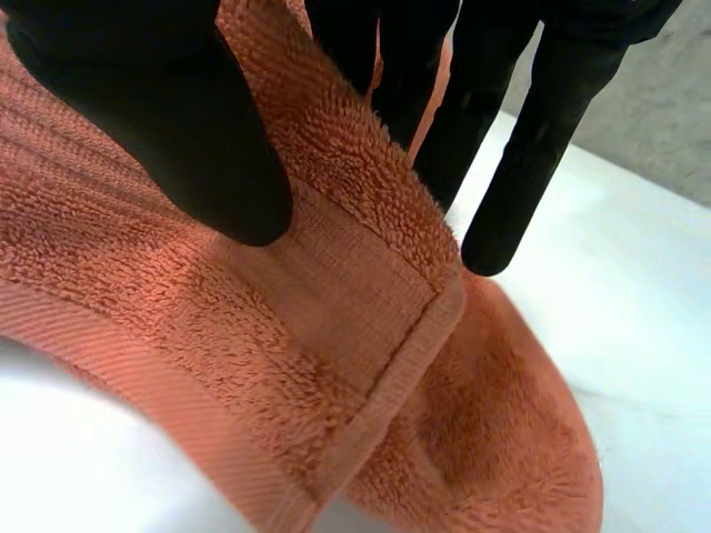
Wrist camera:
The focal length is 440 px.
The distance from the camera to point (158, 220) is 0.137 m.
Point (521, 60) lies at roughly 0.632 m from the camera.
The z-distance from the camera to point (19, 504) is 0.113 m.
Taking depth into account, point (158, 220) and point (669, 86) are 0.632 m apart.
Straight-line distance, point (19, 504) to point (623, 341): 0.261 m.
